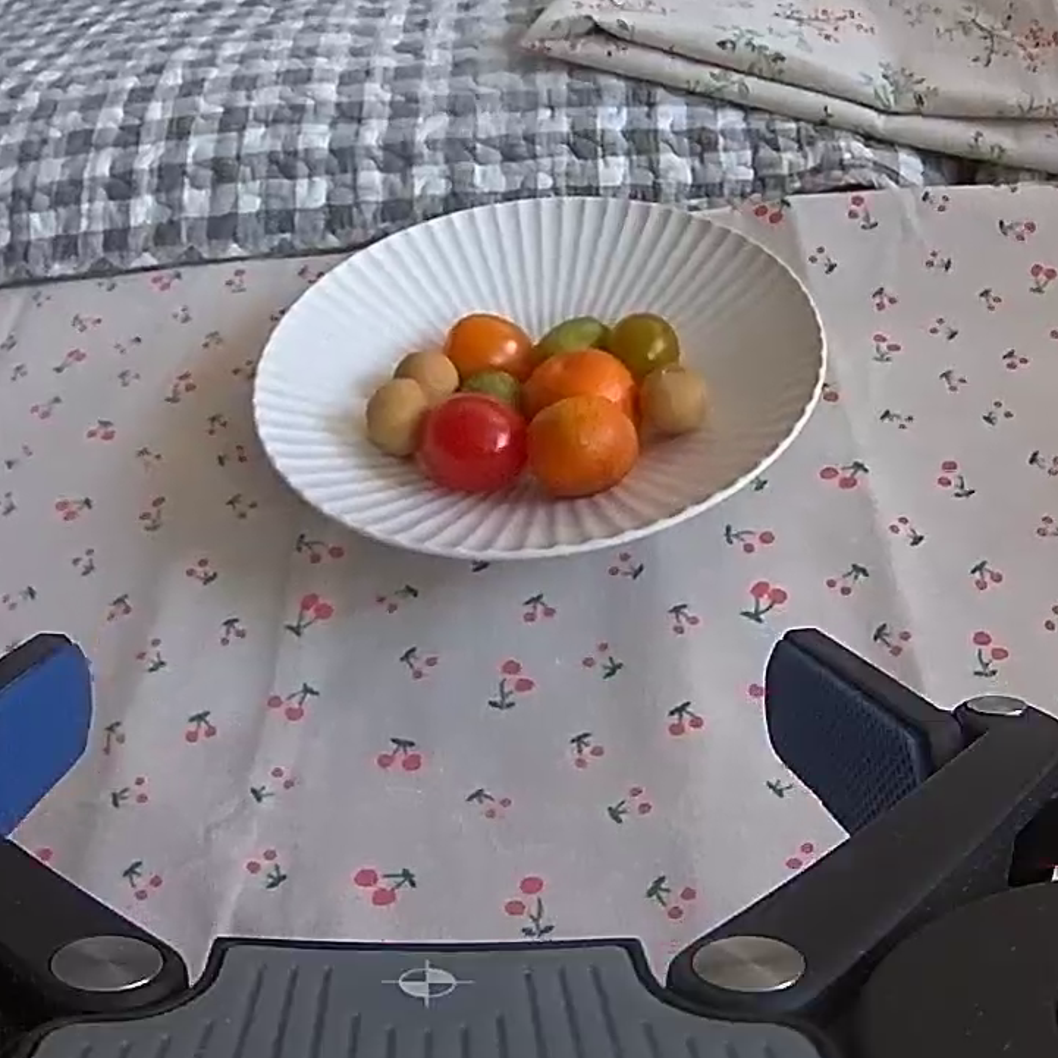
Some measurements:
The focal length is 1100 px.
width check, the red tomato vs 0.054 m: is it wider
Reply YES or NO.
NO

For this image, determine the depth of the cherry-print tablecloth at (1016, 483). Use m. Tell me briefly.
The cherry-print tablecloth sits 0.365 m from the camera.

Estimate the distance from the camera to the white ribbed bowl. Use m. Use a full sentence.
Measured from the camera, the white ribbed bowl is 0.438 m away.

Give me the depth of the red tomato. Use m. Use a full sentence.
The red tomato lies at roughly 0.376 m from the camera.

